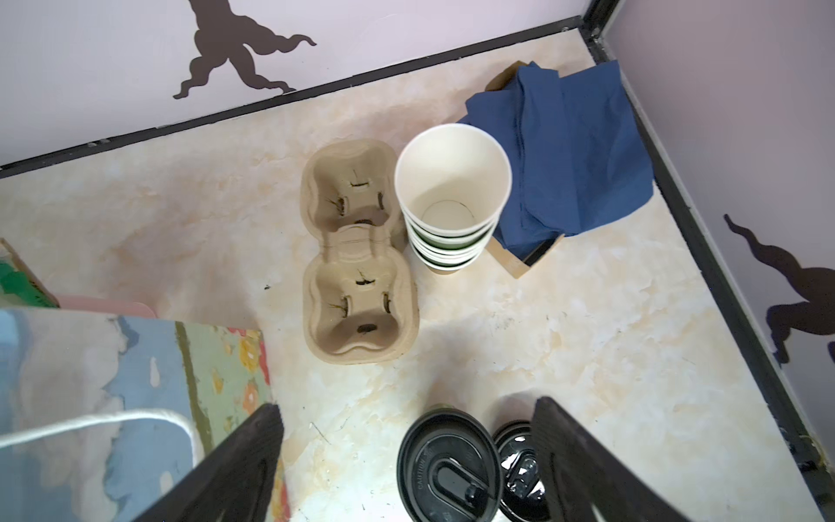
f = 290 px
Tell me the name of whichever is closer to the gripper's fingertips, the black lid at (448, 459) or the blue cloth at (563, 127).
the black lid
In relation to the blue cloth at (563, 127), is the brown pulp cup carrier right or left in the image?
left
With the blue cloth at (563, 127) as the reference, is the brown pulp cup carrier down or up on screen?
down
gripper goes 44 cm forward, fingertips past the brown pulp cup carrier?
yes
